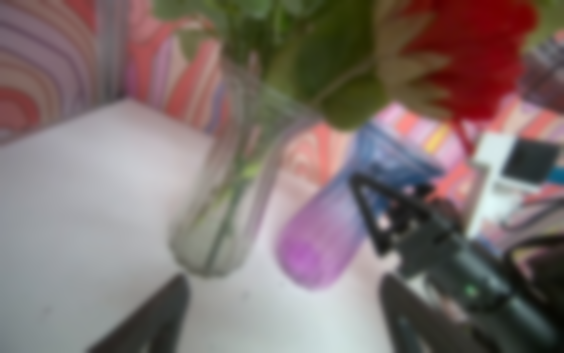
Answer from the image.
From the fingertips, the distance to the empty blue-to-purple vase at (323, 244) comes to 6.5in.
